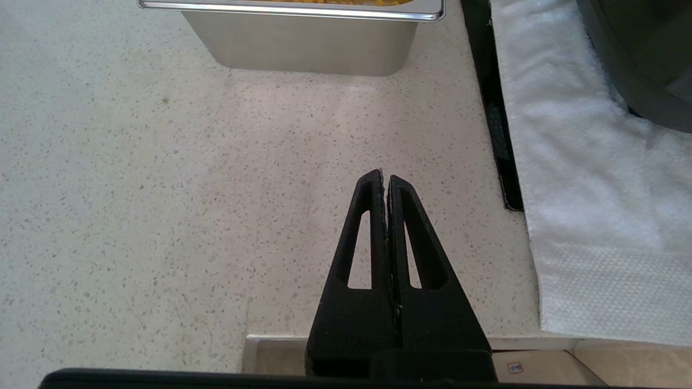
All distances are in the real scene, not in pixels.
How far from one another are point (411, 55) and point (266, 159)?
20.0 cm

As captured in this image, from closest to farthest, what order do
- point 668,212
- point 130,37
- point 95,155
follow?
1. point 668,212
2. point 95,155
3. point 130,37

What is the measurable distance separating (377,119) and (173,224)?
21.3 centimetres

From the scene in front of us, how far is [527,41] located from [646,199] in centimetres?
19.9

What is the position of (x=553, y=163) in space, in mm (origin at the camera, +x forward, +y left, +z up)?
(310, -184, 32)

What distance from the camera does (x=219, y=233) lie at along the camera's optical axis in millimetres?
300

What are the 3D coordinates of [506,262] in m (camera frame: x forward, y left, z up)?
(0.283, -0.129, -0.051)

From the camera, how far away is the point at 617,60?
0.282 m

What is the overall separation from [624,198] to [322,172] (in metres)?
0.259

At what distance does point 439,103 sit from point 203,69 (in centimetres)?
25.7

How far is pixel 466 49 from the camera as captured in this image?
39.1 centimetres

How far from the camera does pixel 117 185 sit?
322 mm

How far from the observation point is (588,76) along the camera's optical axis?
348 mm

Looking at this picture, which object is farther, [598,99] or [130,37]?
[130,37]

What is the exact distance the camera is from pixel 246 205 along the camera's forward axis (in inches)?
12.23

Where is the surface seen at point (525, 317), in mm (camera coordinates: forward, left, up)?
(265, -136, -90)

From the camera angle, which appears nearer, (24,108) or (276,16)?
(276,16)

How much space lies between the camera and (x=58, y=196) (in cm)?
31.9

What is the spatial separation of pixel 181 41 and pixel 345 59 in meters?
0.203

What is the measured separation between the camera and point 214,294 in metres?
0.278

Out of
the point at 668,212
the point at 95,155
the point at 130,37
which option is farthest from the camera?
the point at 130,37

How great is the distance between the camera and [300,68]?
0.369 m
